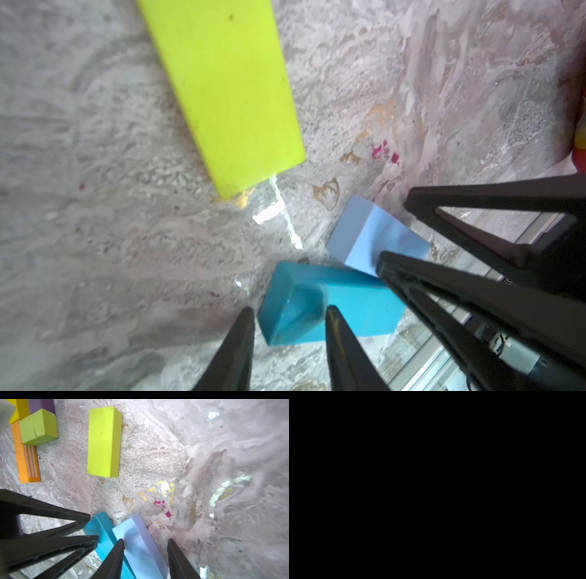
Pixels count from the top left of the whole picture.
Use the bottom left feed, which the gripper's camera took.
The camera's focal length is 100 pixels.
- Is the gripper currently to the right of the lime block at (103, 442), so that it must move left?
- Yes.
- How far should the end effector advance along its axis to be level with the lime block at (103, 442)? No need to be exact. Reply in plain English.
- The fingertips would draw level with the lime block at (103, 442) after a forward move of 42mm.
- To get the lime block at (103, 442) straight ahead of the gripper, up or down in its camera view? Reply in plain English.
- The gripper, to aim squarely at the lime block at (103, 442), must move in the image up.
